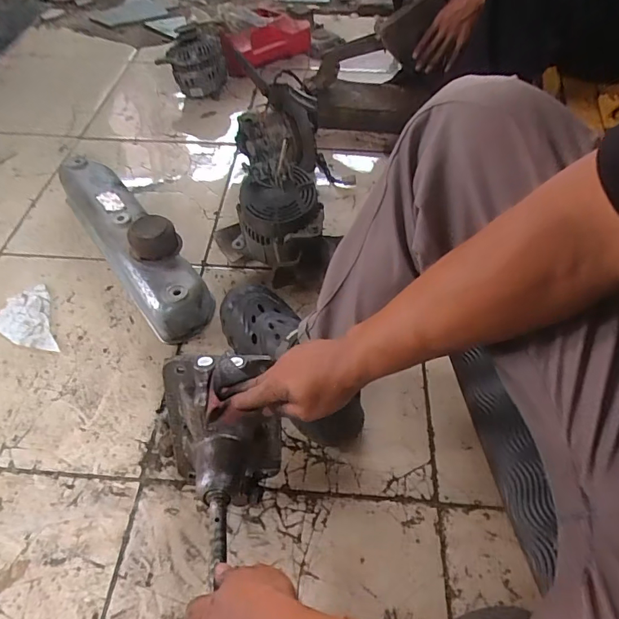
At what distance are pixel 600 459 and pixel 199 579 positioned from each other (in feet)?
1.541

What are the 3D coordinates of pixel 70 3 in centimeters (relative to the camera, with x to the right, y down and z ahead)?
(-86.3, -110.5, 161.2)

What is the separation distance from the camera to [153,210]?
94.2 centimetres

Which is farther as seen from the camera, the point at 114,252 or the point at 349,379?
the point at 114,252

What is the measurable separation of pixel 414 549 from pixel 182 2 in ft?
6.073

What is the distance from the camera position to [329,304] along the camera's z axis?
53.8cm

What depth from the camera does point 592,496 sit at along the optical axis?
30.0cm

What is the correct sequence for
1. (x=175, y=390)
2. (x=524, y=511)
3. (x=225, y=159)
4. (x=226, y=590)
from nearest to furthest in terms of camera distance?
(x=226, y=590), (x=524, y=511), (x=175, y=390), (x=225, y=159)

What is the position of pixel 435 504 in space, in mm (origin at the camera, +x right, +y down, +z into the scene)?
(169, 261, 600)

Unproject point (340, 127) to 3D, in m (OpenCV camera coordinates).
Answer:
(0.079, -0.459, 1.129)

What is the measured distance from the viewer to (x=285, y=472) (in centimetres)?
62.7

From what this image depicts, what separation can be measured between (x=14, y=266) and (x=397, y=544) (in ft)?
2.707

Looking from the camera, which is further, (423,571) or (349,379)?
(423,571)

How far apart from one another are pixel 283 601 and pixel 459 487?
1.260 ft

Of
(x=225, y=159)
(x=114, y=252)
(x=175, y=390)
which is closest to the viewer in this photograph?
(x=175, y=390)

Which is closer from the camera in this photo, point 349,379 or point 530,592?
point 349,379

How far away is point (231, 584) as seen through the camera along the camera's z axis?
0.361 metres

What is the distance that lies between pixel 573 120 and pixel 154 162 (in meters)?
0.951

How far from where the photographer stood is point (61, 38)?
1.413 m

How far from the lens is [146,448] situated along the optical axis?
0.637 meters

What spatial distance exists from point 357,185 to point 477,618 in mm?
785

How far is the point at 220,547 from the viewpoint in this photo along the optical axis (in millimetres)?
429

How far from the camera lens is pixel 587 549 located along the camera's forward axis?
0.289m
